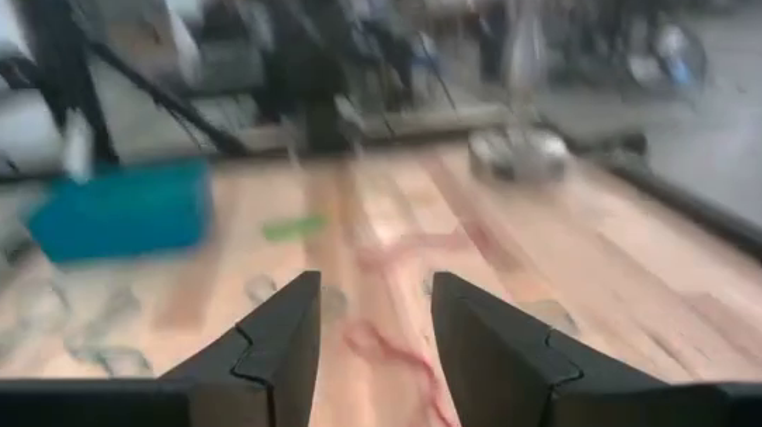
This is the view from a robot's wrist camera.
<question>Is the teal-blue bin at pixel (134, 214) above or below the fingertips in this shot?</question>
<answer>In the shot, the teal-blue bin at pixel (134, 214) is above the fingertips.</answer>
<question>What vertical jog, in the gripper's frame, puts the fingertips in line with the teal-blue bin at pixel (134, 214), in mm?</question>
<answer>Move 115 millimetres down.</answer>
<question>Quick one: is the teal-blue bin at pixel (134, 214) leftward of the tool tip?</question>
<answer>yep</answer>
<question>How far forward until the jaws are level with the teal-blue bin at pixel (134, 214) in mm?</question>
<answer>Still 344 millimetres.</answer>
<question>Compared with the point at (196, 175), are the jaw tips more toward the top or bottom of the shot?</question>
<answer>The jaw tips are closer to the bottom edge than the point at (196, 175).</answer>
